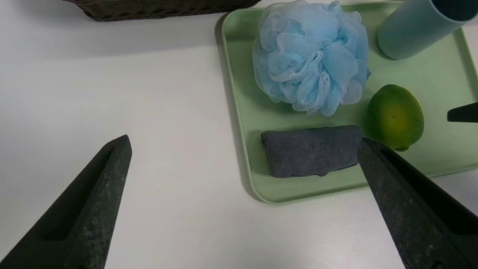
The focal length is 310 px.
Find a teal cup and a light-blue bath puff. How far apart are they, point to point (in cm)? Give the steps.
Teal cup: pixel (428, 22), depth ≈ 36.4 cm
Light-blue bath puff: pixel (310, 56), depth ≈ 31.5 cm
Offset across the image ≈ 16.7 cm
Depth offset = 36.4 - 31.5 = 4.9 cm
Straight-line distance = √(offset across the image² + depth offset²) = √(16.7² + 4.9²) = 17.4 cm
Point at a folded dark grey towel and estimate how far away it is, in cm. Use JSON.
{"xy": [312, 150], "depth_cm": 34.8}
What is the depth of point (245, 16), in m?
0.420
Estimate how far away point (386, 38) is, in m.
0.428
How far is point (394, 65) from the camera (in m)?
0.450
